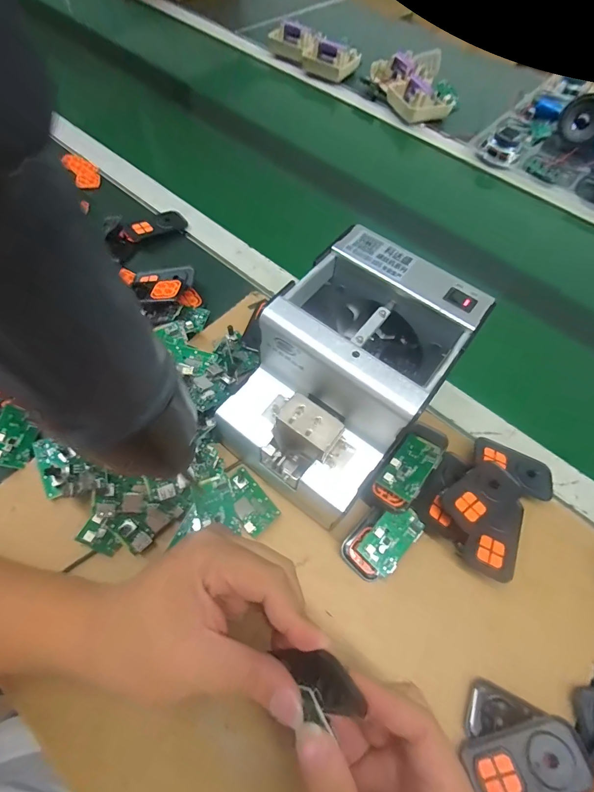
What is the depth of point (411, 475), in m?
0.315
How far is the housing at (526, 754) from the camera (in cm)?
24.8
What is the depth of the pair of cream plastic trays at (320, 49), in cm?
75.4
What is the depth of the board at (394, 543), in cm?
30.8
